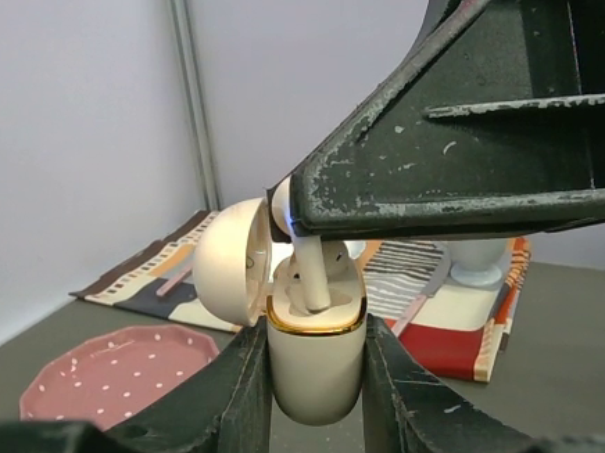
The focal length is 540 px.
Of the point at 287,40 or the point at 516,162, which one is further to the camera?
the point at 287,40

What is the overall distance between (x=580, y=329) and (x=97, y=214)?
2.161ft

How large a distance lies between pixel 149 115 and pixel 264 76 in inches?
7.64

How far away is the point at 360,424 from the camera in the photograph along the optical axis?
476 mm

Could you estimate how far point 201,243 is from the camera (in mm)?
116

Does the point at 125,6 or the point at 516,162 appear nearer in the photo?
the point at 516,162

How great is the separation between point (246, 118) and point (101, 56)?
247 millimetres

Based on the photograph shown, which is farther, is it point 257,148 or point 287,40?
point 257,148

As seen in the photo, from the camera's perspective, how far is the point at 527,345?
560mm

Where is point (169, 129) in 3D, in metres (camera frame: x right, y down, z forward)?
(-0.222, -0.162, 0.925)

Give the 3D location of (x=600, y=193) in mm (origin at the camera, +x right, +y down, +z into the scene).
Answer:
(66, -7, 119)

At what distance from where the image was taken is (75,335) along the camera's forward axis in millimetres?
654

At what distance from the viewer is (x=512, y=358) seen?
0.542 meters

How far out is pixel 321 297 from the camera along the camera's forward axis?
11.6 cm

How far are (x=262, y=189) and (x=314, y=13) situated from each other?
30.6 centimetres

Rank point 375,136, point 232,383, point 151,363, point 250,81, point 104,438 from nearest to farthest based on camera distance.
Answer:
point 104,438, point 232,383, point 375,136, point 151,363, point 250,81

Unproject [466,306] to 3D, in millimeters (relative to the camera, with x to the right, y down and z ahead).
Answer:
(194, 95, 630)

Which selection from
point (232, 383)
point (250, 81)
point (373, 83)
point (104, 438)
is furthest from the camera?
point (250, 81)

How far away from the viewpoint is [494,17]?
0.425 feet

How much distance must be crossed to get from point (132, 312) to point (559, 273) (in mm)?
555

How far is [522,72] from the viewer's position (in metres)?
0.129

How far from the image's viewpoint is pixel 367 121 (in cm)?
11.7

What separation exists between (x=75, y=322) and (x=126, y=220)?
216mm
